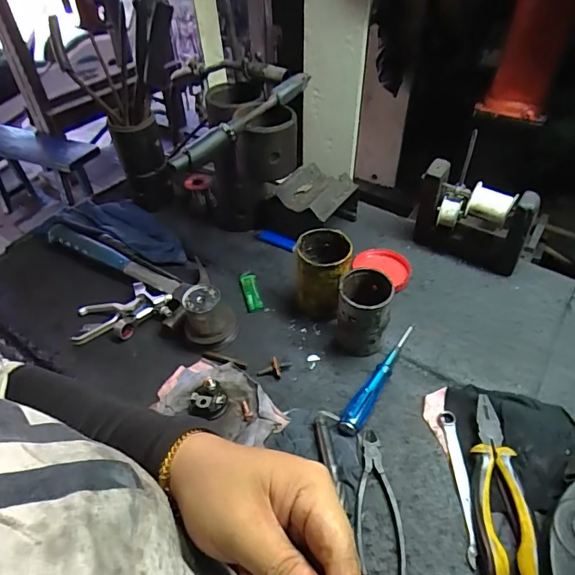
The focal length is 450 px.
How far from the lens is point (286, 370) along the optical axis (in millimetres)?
602

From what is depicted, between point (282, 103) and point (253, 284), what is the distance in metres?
0.27

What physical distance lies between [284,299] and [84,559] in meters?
0.54

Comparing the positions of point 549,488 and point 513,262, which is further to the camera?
point 513,262

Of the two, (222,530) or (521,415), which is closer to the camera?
(222,530)

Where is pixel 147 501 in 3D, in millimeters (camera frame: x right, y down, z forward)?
(-66, 100, 208)

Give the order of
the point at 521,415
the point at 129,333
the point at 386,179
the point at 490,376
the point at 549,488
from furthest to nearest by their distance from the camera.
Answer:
the point at 386,179 > the point at 129,333 > the point at 490,376 > the point at 521,415 > the point at 549,488

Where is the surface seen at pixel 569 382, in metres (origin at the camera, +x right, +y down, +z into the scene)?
(0.366, 0.123, 0.576)

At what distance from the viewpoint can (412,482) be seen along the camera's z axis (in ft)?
1.61

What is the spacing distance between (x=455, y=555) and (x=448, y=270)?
1.372ft

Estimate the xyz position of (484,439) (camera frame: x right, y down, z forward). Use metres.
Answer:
(0.222, 0.171, 0.501)

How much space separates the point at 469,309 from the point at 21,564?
2.053ft

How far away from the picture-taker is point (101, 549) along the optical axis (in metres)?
0.18

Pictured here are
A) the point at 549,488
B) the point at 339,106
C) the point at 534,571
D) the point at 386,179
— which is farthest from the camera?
the point at 386,179

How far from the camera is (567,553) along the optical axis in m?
0.40

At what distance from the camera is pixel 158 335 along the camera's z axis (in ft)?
2.18

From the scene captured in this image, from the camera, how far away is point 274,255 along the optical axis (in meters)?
0.76

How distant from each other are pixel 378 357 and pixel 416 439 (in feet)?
0.41

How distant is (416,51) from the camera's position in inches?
39.33

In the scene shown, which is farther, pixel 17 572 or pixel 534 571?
pixel 534 571

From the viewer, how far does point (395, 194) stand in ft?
4.23

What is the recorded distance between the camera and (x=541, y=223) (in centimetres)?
94.8

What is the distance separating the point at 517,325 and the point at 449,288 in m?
0.11
